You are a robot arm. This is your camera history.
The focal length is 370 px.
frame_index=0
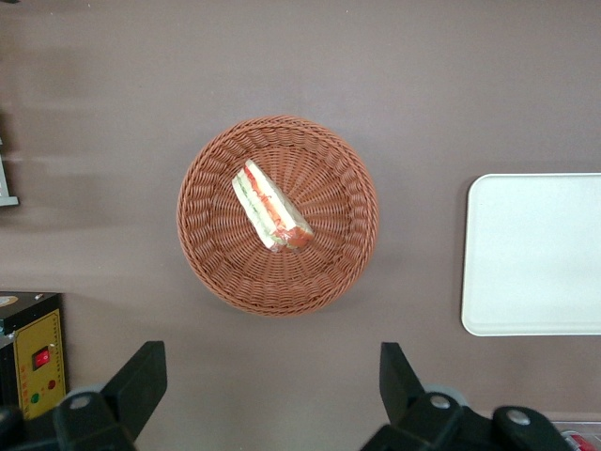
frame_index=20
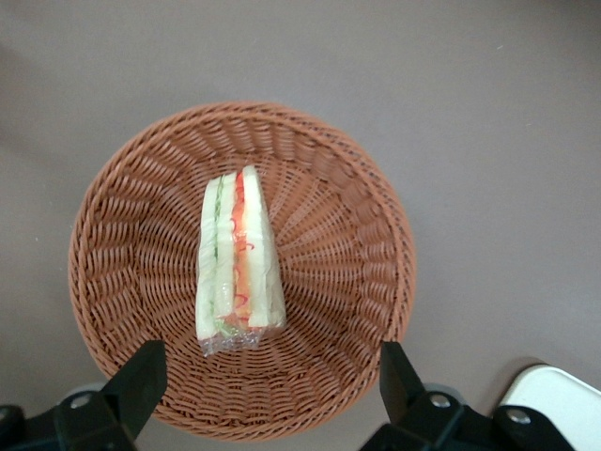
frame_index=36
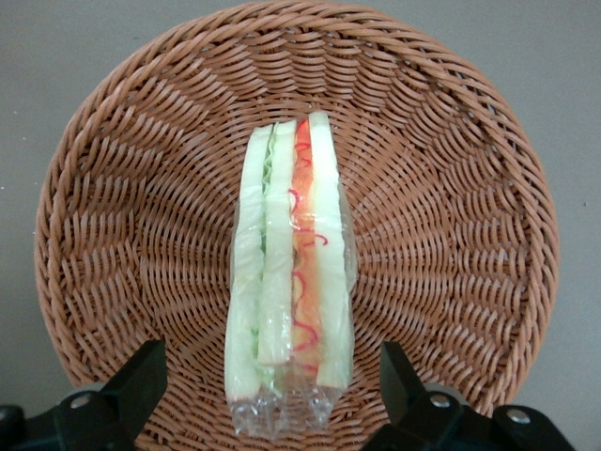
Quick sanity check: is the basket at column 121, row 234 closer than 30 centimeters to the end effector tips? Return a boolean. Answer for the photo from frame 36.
True
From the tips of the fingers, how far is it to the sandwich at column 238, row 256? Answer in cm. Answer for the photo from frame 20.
11 centimeters
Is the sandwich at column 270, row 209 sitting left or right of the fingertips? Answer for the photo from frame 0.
Left
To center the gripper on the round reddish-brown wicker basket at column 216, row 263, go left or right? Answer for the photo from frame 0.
Left
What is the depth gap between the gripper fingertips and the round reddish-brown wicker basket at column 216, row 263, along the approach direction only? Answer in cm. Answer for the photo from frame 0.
40 centimeters
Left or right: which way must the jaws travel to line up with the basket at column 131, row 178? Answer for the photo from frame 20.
Left
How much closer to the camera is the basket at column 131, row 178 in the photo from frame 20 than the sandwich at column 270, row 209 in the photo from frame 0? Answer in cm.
17 centimeters
